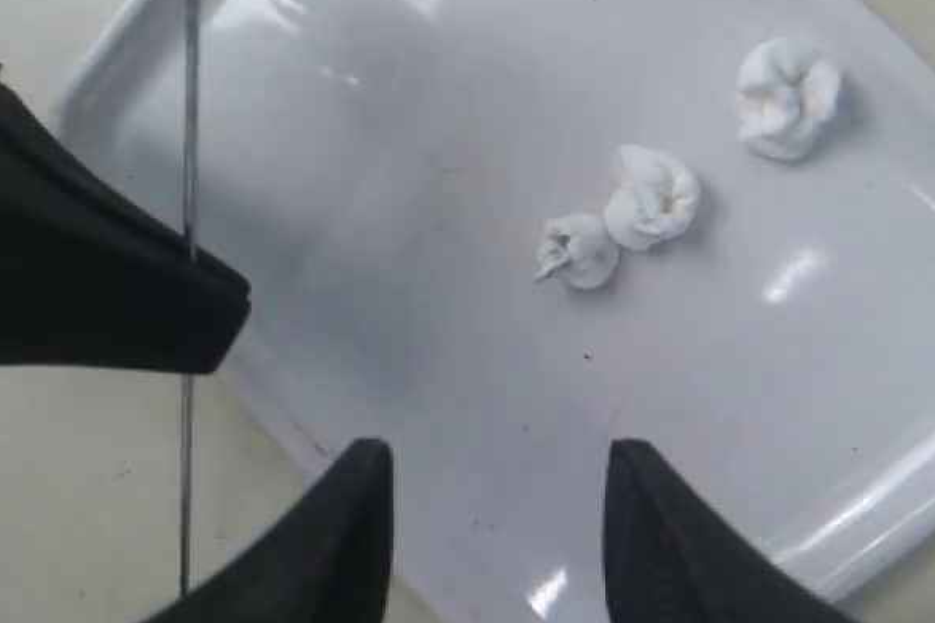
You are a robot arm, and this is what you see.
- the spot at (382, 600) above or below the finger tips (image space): below
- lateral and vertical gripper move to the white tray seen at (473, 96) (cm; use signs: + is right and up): [-0.7, 4.6]
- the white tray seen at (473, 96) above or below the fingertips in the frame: above
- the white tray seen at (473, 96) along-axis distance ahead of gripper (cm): 12.1
